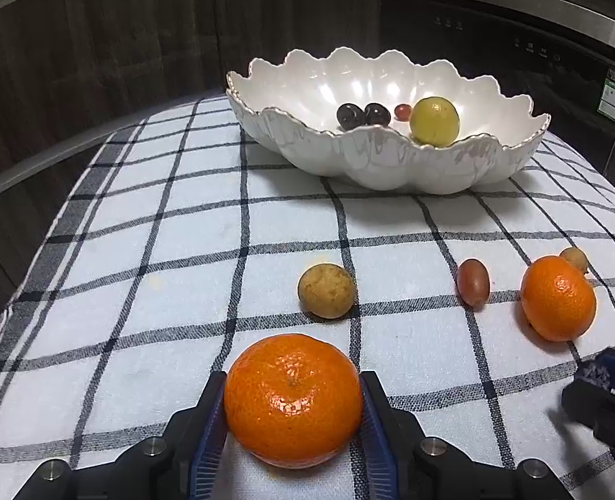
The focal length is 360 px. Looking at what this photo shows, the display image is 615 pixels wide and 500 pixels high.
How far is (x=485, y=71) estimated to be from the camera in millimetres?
585

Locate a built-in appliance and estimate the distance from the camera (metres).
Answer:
(516,48), 0.501 metres

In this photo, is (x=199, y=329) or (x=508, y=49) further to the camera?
(x=508, y=49)

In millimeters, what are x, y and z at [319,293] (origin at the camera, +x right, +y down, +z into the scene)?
(5, 20, 159)

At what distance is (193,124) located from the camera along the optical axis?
1.217ft

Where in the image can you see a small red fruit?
[403,112]

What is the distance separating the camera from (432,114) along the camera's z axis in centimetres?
28.9

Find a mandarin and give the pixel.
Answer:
[294,401]

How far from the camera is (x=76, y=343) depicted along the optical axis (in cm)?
15.1

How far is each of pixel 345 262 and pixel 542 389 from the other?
128 millimetres

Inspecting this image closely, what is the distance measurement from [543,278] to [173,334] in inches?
7.22

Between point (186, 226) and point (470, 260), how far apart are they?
0.176m

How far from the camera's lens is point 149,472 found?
6.0cm

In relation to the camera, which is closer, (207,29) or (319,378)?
(319,378)

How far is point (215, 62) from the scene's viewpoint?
640 mm

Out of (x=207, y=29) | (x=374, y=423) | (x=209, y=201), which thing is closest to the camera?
(x=374, y=423)

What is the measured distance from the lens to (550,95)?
0.489 metres

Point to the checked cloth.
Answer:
(182, 244)

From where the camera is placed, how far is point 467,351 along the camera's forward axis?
15.2cm

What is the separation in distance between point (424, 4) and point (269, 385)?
0.830 meters

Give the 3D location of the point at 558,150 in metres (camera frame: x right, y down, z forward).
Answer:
(0.311, -0.133, 0.347)
